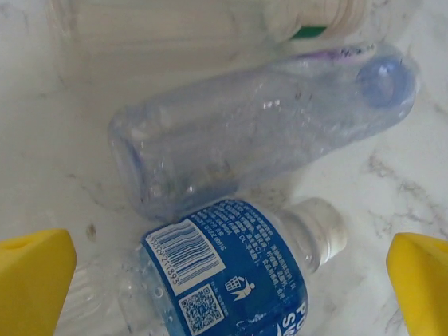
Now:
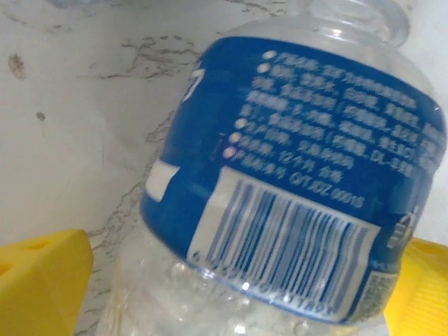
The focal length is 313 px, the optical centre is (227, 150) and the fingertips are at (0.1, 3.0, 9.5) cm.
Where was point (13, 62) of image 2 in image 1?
[90, 230]
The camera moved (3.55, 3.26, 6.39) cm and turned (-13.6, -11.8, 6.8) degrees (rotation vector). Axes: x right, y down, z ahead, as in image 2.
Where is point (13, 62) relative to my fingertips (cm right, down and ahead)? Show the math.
Match in image 1: (90, 230)
Lens distortion: small
Corrected for the turn = (90, 230) rotated by (13.6, 11.8, -6.8) degrees = (170, 162)
Shift in x = 170 - 13 = 157 px
Pixels from centre = 170 - 227 = -57 px
Depth = (focal length × move right - pixels from centre × move ahead) / shift = (313 × 3.55 - (-57) × 6.39) / 157 = (1111.15 - (-364.23)) / 157 = 1475.38 / 157 = 9.4 cm
Right of the camera = (x - centre x) × depth / focal length = (13 - 227) × 9.4 / 313 = -6.4 cm
Down from the camera = (y - centre y) × depth / focal length = (62 - 150) × 9.4 / 313 = -2.6 cm
From the fingertips = (right, down, depth) - fingertips = (-6.4, -2.6, 9.4) - (0.1, 3.0, 9.5) = (-6.5, -5.6, -0.1) cm
Between the fingers? no
